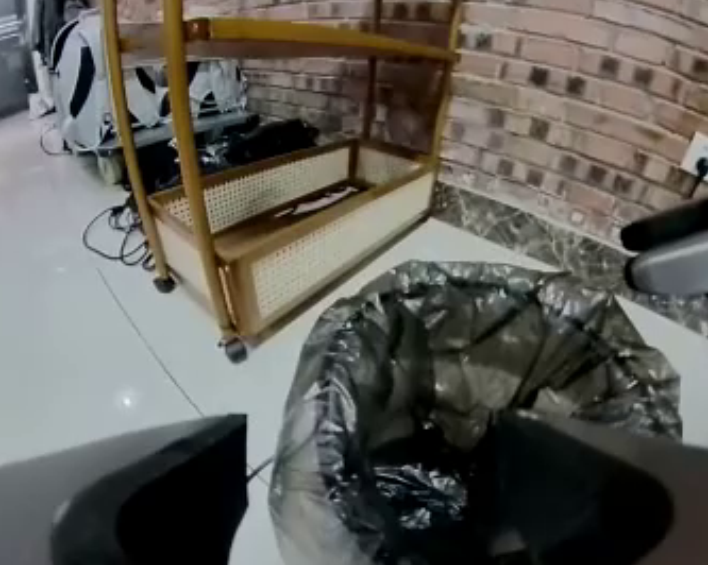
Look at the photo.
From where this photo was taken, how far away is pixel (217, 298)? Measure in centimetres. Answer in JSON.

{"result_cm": 42.9}

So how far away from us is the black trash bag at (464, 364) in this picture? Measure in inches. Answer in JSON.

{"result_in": 11.1}

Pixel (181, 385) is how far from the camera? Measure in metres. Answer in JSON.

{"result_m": 0.453}

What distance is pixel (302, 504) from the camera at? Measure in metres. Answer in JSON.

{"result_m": 0.138}

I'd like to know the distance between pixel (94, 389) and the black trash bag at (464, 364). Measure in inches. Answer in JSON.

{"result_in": 21.2}

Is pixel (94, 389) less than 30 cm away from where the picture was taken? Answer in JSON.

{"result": false}

